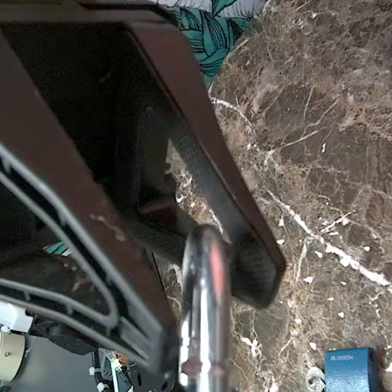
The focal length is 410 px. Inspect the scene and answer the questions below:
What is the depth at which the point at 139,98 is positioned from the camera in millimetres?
122

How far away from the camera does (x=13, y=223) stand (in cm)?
11.2

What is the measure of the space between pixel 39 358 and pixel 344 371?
2.012 feet

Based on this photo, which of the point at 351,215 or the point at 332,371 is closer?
the point at 332,371

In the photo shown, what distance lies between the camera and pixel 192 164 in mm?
107

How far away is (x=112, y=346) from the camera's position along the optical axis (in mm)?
86

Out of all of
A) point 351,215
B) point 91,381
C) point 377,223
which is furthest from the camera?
point 91,381

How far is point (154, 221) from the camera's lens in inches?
5.31

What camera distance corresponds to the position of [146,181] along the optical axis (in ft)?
0.45

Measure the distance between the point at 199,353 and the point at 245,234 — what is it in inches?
1.33

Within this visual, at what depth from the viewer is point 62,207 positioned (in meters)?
0.08

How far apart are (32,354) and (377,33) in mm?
734

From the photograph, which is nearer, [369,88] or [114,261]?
[114,261]

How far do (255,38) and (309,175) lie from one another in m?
0.26

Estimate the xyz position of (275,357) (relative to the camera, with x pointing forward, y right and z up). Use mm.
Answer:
(343, 70, -134)

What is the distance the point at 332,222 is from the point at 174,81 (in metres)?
0.28

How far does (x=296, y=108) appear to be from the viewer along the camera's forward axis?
458 millimetres

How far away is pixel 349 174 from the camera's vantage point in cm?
36.4

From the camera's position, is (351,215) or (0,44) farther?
(351,215)

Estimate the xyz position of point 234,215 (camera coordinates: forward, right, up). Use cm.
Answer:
(9.8, 1.0, -0.5)

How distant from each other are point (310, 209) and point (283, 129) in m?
0.11

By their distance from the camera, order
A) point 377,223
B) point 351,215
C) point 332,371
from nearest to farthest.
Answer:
point 332,371
point 377,223
point 351,215

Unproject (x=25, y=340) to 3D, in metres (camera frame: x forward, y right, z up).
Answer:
(0.801, -0.340, -0.274)
